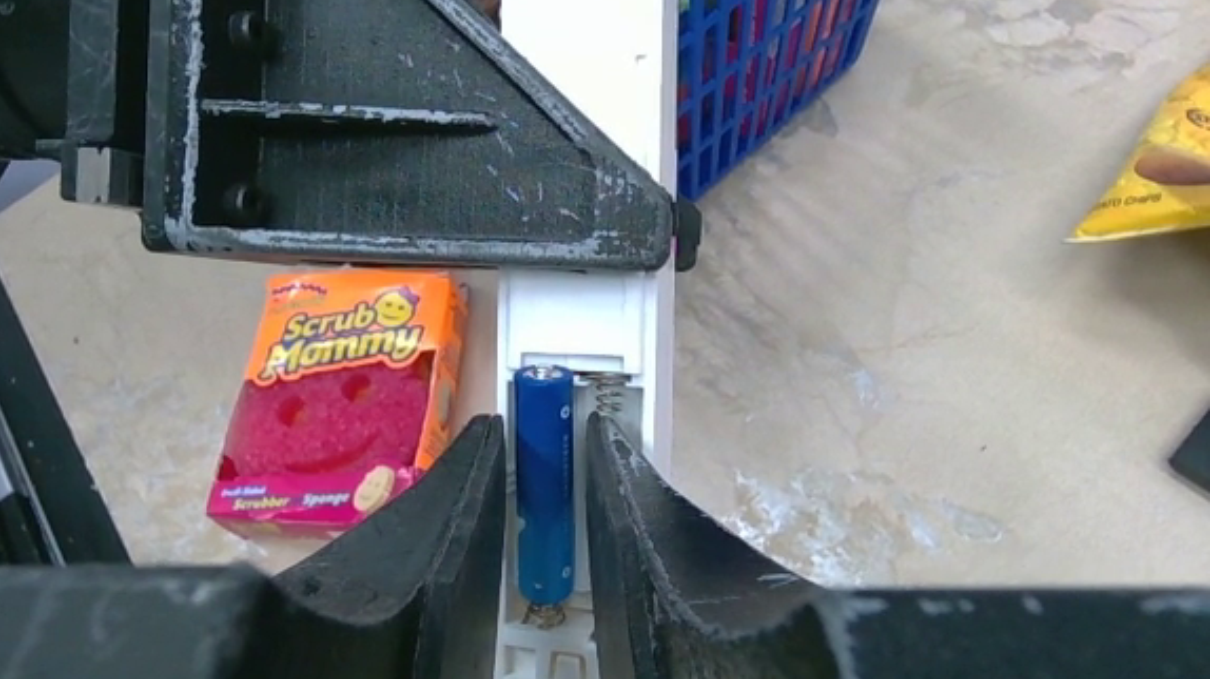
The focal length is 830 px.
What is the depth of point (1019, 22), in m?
0.491
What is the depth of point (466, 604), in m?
0.093
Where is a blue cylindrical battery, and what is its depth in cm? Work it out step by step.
Pixel: (542, 384)
Opposite edges: (543, 367), (546, 603)
Size in pixels = √((546 − 543)² + (603 − 367)²) = 236 px
Real size ≈ 4.1 cm
Depth = focal length × real size / size in pixels = 830 × 4.1 / 236 = 14.4 cm
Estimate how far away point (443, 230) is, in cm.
14.1
